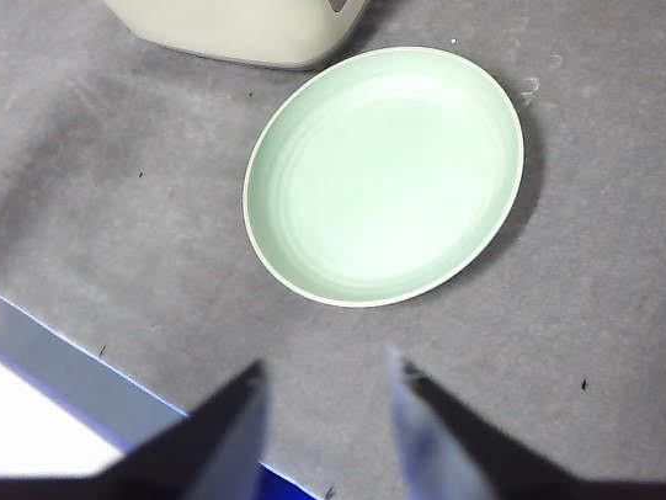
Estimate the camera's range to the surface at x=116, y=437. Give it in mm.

408 mm.

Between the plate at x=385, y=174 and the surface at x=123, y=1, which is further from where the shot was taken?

The surface at x=123, y=1.

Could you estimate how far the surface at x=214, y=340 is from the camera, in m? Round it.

0.40 m.

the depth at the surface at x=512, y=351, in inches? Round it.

13 in.

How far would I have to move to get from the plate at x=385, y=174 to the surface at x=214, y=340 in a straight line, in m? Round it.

0.17 m.

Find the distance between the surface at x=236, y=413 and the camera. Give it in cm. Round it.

10 cm.

